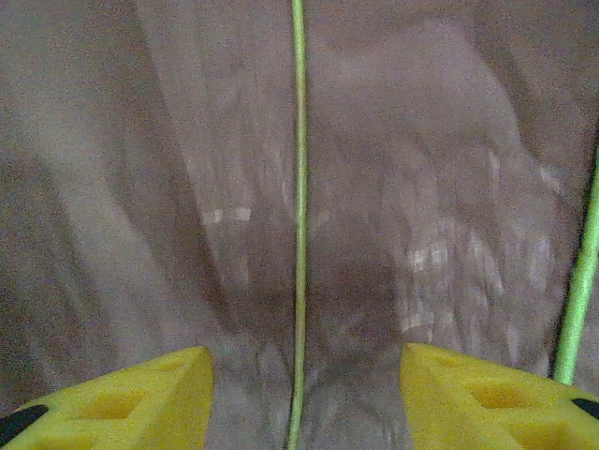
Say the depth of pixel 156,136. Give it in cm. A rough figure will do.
12
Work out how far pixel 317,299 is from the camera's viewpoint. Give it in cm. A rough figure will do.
13
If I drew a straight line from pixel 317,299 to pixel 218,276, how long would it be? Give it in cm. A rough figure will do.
3
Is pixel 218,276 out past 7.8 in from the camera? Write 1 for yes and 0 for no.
0
